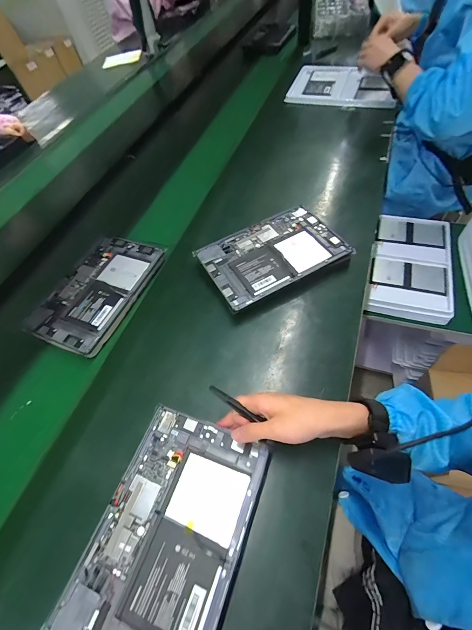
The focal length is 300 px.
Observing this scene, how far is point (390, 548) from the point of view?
1.378ft

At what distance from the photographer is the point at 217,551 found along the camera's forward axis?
1.114 feet

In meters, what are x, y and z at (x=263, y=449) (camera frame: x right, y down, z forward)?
(0.036, 0.176, 0.394)

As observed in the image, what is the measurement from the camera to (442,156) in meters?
0.87

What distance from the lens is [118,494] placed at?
37.8 centimetres

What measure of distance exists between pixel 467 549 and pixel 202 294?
467mm

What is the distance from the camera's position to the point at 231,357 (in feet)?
1.63

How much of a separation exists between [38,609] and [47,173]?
4.698 feet

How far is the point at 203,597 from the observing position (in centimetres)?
32.1

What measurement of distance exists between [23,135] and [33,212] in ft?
1.67

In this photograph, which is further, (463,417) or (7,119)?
(7,119)

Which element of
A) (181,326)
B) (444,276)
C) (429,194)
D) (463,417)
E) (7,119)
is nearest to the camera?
(463,417)

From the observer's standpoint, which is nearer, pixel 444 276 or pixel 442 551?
pixel 442 551

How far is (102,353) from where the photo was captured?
514mm

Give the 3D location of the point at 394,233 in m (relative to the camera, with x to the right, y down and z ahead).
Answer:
(0.447, -0.231, 0.852)

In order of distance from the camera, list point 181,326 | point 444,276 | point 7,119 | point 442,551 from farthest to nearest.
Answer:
point 7,119
point 444,276
point 181,326
point 442,551

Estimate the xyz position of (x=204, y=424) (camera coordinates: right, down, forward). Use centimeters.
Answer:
(-4.3, 15.2, 41.6)

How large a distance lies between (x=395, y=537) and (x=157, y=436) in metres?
0.36

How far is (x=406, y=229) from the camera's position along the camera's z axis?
846 mm

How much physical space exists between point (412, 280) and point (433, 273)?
58mm

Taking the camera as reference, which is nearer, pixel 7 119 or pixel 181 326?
pixel 181 326

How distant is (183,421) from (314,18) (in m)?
1.70

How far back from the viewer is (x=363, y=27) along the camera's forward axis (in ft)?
4.19
